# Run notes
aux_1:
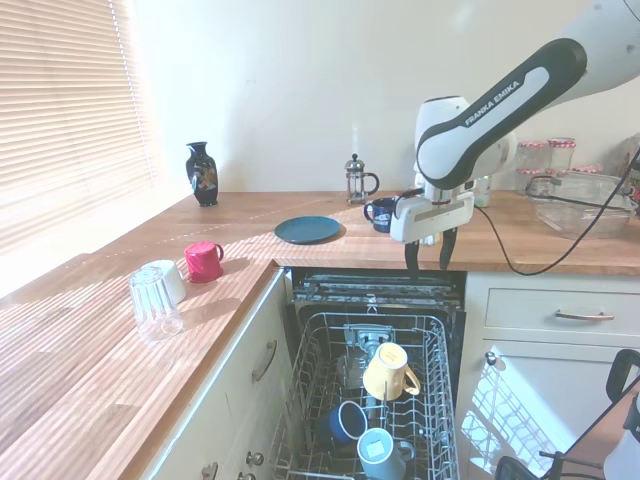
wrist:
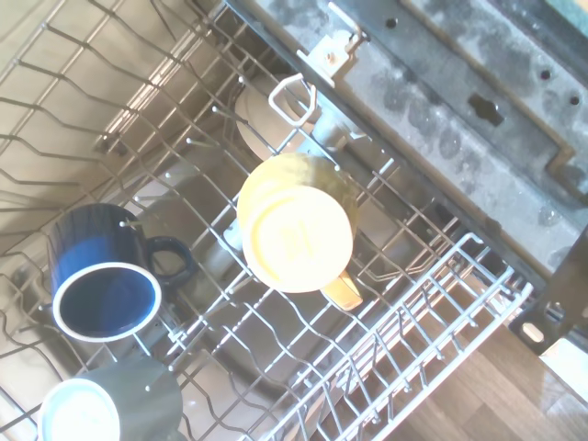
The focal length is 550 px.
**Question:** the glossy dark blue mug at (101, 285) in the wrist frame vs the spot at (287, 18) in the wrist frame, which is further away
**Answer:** the glossy dark blue mug at (101, 285) in the wrist frame

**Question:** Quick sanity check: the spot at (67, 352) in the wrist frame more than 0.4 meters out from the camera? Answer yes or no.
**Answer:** yes

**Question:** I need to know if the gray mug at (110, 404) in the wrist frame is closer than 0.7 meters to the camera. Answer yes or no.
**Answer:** yes

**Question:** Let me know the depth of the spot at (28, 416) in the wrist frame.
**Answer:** 0.575 meters

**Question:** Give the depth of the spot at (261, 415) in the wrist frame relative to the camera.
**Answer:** 0.556 meters

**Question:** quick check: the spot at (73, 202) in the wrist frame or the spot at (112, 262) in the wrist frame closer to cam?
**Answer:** the spot at (112, 262) in the wrist frame

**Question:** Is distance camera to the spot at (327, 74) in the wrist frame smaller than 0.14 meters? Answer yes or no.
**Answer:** no

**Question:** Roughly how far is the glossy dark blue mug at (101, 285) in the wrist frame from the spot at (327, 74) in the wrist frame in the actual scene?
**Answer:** 0.289 meters

